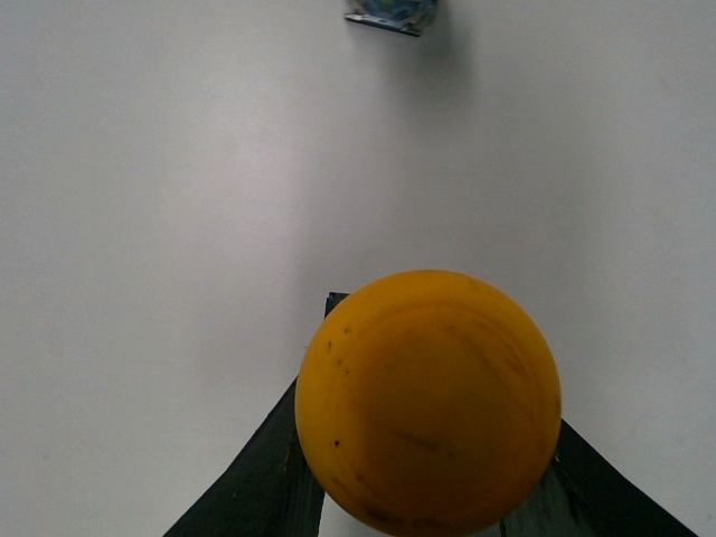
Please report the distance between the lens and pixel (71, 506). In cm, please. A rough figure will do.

15 centimetres

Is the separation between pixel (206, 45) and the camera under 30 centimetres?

Yes

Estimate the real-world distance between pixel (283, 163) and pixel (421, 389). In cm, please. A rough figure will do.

12 centimetres

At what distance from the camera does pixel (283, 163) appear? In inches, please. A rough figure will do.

7 inches

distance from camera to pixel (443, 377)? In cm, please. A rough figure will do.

6 centimetres

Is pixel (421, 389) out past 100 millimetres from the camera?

No

